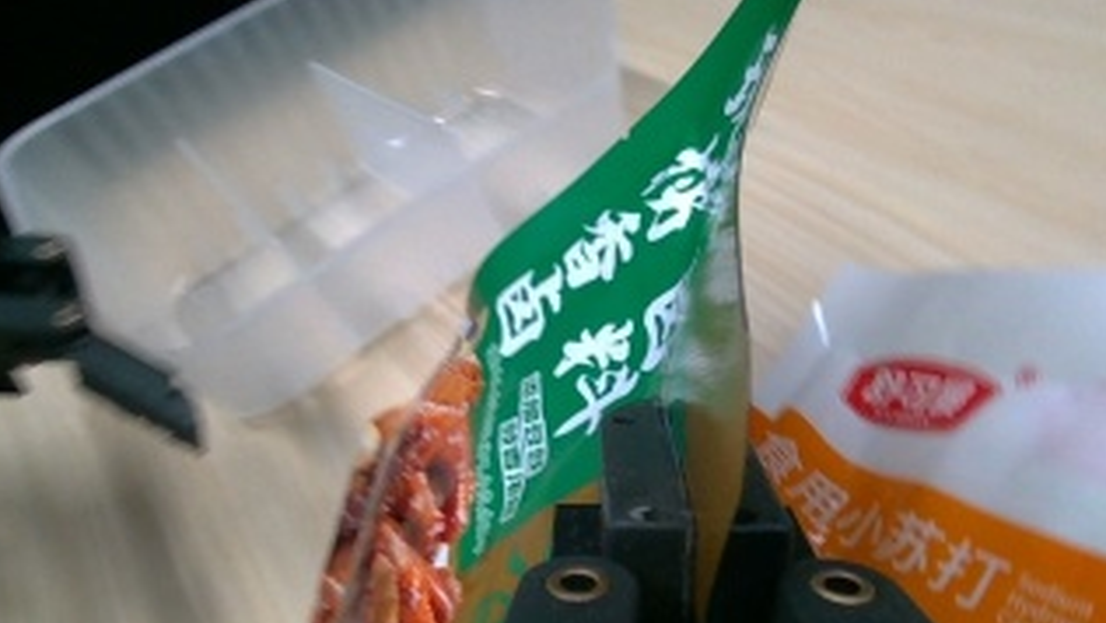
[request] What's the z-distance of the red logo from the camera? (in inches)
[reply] about 7.9 inches
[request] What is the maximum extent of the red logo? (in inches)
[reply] about 1.5 inches
